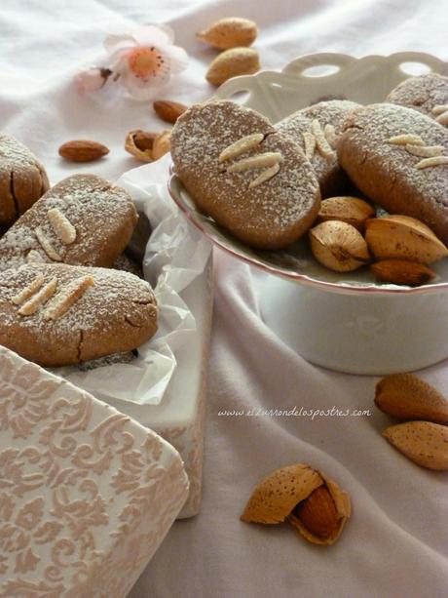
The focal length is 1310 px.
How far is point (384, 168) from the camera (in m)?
0.47
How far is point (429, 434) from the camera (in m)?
0.45
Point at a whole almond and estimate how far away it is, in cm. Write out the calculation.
Position in the image: (402, 272)
Endpoints: (370, 268), (434, 276)
Size in pixels = sqrt((434 - 370)**2 + (276 - 268)**2) = 64 px
Real size ~ 2.2 cm
Depth = focal length * real size / size in pixels = 1310 * 2.2 / 64 = 45.0 cm
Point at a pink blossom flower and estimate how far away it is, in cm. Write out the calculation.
Position in the image: (144, 59)
Endpoints: (109, 66), (185, 52)
Size in pixels = sqrt((185 - 109)**2 + (66 - 52)**2) = 77 px
Real size ~ 3.7 cm
Depth = focal length * real size / size in pixels = 1310 * 3.7 / 77 = 62.9 cm
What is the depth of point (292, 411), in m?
0.47
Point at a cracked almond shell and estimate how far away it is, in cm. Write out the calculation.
Position in the image: (290, 496)
Endpoints: (250, 497), (350, 503)
Size in pixels = sqrt((350 - 250)**2 + (503 - 497)**2) = 100 px
Real size ~ 3.3 cm
Depth = focal length * real size / size in pixels = 1310 * 3.3 / 100 = 43.2 cm
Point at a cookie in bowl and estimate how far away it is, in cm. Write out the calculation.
Position in the image: (245, 173)
Endpoints: (183, 114), (304, 231)
Size in pixels = sqrt((304 - 183)**2 + (231 - 114)**2) = 168 px
Real size ~ 6.0 cm
Depth = focal length * real size / size in pixels = 1310 * 6.0 / 168 = 46.8 cm
